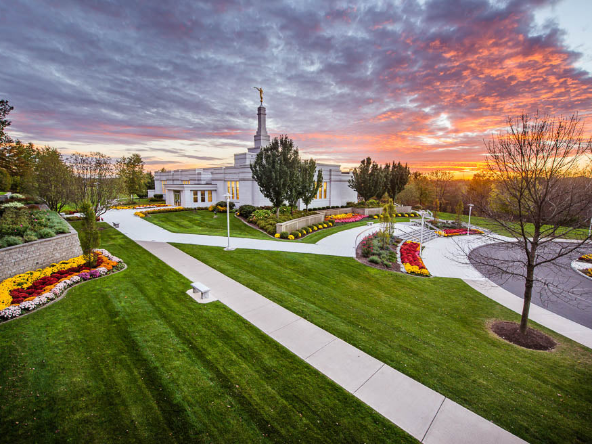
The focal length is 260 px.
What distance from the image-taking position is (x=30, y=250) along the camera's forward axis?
33.7 ft

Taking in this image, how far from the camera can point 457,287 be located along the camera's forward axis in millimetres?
12018

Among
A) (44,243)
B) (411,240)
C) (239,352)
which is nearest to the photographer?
(239,352)

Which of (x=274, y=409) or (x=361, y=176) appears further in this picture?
(x=361, y=176)

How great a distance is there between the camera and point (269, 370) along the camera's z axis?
229 inches

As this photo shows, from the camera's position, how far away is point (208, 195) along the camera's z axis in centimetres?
3411

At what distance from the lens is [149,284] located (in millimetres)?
10165

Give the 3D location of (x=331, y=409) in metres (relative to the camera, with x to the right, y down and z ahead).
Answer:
(0.65, 3.51, 4.90)

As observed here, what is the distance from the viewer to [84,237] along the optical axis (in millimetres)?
10925

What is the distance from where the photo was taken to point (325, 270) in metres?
13.1

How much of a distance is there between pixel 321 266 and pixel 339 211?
771 inches

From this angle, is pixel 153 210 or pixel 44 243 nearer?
pixel 44 243

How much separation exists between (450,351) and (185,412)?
6.55 meters

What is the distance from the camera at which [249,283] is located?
10692 mm

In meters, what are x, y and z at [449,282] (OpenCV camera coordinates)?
(7.32, 2.89, 12.66)

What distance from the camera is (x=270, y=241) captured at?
18384 mm

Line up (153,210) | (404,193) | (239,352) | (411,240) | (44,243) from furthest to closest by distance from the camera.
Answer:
(404,193)
(153,210)
(411,240)
(44,243)
(239,352)

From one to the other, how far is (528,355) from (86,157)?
28644 mm

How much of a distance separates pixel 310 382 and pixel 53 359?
5.81m

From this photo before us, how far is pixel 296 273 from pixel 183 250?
285 inches

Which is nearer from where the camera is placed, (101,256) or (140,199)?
(101,256)

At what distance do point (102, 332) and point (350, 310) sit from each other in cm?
738

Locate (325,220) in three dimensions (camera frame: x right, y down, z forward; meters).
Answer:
(3.11, -0.18, 27.77)
